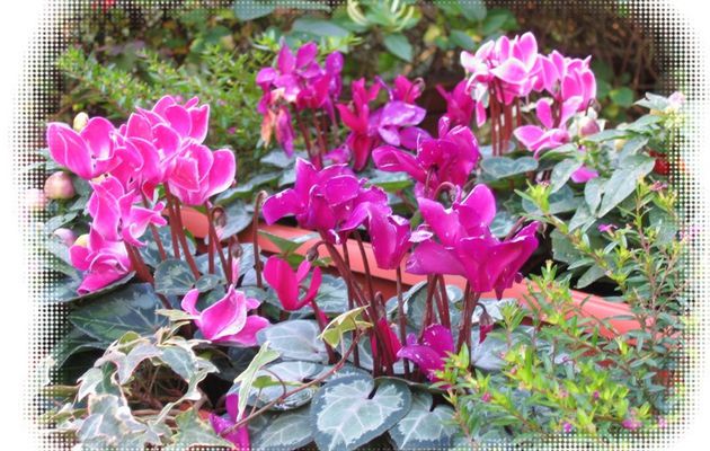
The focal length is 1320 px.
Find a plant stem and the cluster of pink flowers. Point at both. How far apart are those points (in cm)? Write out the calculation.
Plant stem: at (295, 389), depth ≈ 101.0 cm
Cluster of pink flowers: at (136, 177), depth ≈ 103.3 cm
Gap across the image ≈ 20.6 cm
Depth gap = 103.3 − 101.0 = 2.3 cm
Straight-line distance = √(gap across the image² + depth gap²) = √(20.6² + 2.3²) = 20.7 cm
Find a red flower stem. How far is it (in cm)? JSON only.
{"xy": [349, 295], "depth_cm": 105.3}
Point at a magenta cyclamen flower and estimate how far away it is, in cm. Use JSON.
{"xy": [470, 242], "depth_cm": 91.7}
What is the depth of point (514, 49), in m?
1.348
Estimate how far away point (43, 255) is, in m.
1.188
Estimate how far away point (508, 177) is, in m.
1.424
